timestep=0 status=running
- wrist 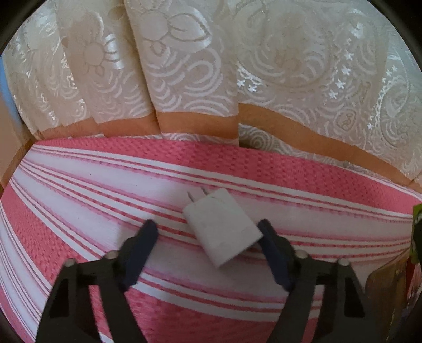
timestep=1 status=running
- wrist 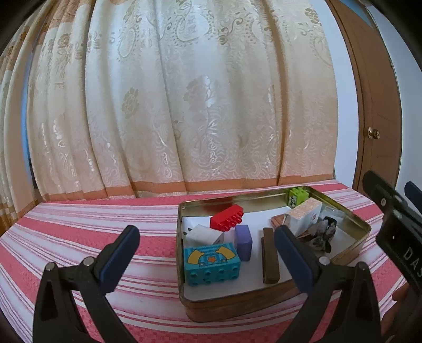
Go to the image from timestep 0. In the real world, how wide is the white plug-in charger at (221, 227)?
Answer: 0.036 meters or so.
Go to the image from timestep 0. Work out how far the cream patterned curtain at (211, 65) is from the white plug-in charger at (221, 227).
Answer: The distance is about 0.118 meters.
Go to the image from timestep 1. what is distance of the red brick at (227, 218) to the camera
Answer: It's 0.257 meters away.
